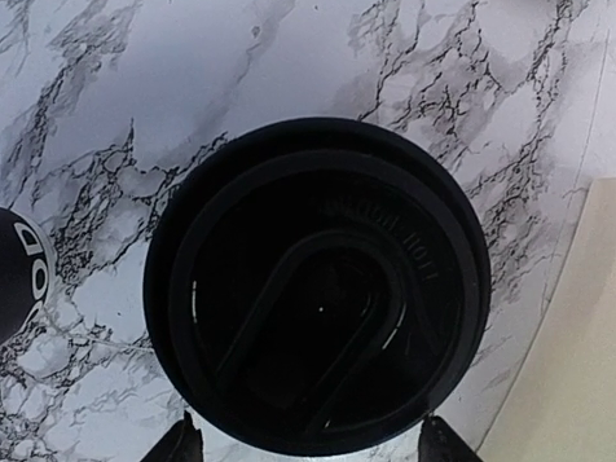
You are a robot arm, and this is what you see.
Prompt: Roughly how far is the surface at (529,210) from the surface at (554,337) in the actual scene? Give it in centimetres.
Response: It comes to 7.2 centimetres.

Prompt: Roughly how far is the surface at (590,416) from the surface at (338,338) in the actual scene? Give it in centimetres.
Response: It comes to 15.3 centimetres.

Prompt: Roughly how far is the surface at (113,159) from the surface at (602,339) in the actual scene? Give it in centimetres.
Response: It comes to 25.7 centimetres.

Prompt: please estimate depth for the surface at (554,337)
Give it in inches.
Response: Depth: 8.4 inches.

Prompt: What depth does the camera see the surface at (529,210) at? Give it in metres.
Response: Roughly 0.221 metres.

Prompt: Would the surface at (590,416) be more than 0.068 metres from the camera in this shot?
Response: yes

